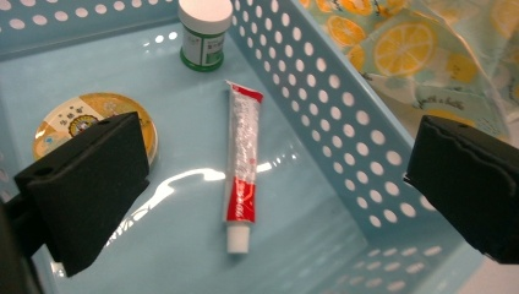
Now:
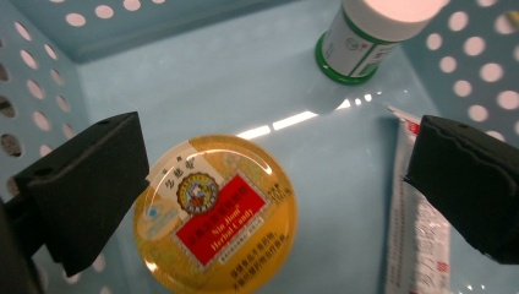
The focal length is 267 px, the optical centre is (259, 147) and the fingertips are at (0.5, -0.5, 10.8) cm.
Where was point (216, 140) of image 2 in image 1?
[99, 95]
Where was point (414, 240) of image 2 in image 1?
[235, 148]
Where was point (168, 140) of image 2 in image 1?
[64, 98]
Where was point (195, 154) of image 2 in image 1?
[83, 104]
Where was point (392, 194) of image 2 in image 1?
[229, 130]
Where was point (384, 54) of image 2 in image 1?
[214, 46]
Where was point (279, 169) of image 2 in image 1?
[143, 110]
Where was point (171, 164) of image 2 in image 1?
[65, 111]
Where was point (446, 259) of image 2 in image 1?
[254, 156]
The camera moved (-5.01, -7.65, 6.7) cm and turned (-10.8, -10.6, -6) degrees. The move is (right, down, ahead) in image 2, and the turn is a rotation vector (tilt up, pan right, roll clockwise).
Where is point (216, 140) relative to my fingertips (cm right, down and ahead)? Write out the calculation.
In image 1: (99, 95)
Lens distortion: small
With the camera's turn undone = (99, 95) rotated by (10.8, 10.6, 6) degrees = (161, 33)
Disparity in y = 33 - 140 = -107 px
Pixels from centre = 33 - 147 = -114 px
Depth = (focal length * move down - pixels from centre * move ahead) / disparity = (267 * (-7.65) - (-114) * 6.7) / (-107) = (-2042.55 - (-763.8)) / (-107) = -1278.75 / (-107) = 12.0 cm
Right of the camera = (x - centre x) * depth / focal length = (216 - 259) * 12.0 / 267 = -1.9 cm
Down from the camera = (y - centre y) * depth / focal length = (140 - 147) * 12.0 / 267 = -0.3 cm
Offset = (right, down, depth) - fingertips = (-1.9, -0.3, 12.0) - (0.5, -0.5, 10.8) = (-2.4, 0.2, 1.2) cm
Between the fingers? maybe
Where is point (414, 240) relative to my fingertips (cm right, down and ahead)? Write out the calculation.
In image 1: (235, 148)
Lens distortion: small
With the camera's turn undone = (235, 148) rotated by (10.8, 10.6, 6) degrees = (287, 97)
Disparity in y = 97 - 240 = -143 px
Pixels from centre = 97 - 147 = -50 px
Depth = (focal length * move down - pixels from centre * move ahead) / disparity = (267 * (-7.65) - (-50) * 6.7) / (-143) = (-2042.55 - (-335)) / (-143) = -1707.55 / (-143) = 11.9 cm
Right of the camera = (x - centre x) * depth / focal length = (414 - 259) * 11.9 / 267 = 6.9 cm
Down from the camera = (y - centre y) * depth / focal length = (240 - 147) * 11.9 / 267 = 4.1 cm
Offset = (right, down, depth) - fingertips = (6.9, 4.1, 11.9) - (0.5, -0.5, 10.8) = (6.4, 4.6, 1.1) cm
Between the fingers? no
